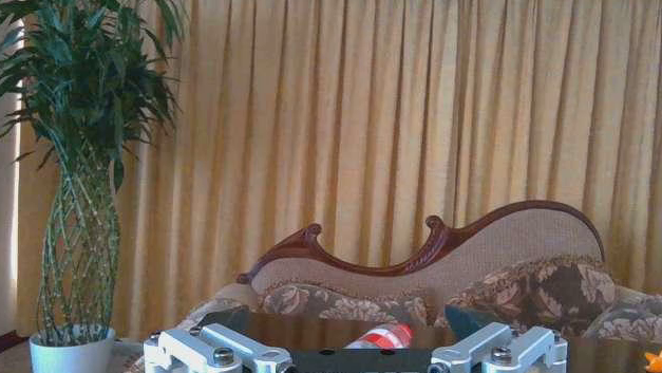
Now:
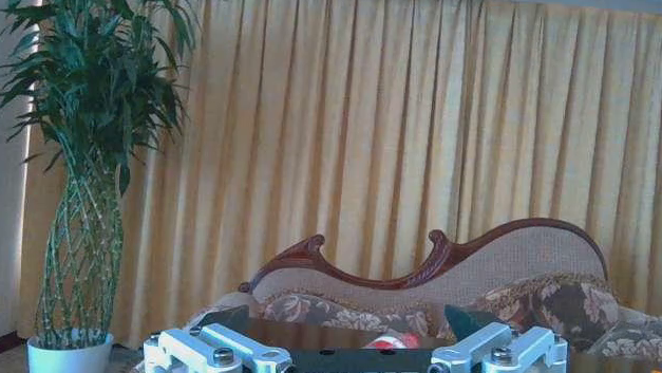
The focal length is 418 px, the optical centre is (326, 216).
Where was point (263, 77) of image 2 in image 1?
[254, 66]
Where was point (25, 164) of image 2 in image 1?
[17, 162]
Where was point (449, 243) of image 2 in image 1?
[446, 228]
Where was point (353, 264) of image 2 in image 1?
[351, 251]
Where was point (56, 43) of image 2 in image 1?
[42, 39]
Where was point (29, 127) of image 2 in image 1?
[18, 125]
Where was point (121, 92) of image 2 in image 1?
[111, 86]
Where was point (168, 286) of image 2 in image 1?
[167, 280]
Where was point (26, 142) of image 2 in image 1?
[17, 140]
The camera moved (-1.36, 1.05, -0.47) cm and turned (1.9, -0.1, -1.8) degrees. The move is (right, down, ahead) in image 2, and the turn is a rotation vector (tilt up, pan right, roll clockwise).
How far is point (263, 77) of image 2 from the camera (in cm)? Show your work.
Match in image 1: (254, 66)
Lens distortion: small
With the camera's turn undone = (254, 66) rotated by (-1.9, 0.1, 1.8) degrees = (260, 79)
Disparity in x = 260 - 263 = -3 px, too small to triangulate
Depth by eye ≈ 248.2 cm
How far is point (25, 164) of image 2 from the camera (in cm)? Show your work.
Match in image 1: (17, 162)
Lens distortion: small
With the camera's turn undone = (17, 162) rotated by (-1.9, 0.1, 1.8) degrees = (21, 166)
Disparity in x = 21 - 25 = -4 px, too small to triangulate
Depth by eye ≈ 246.7 cm
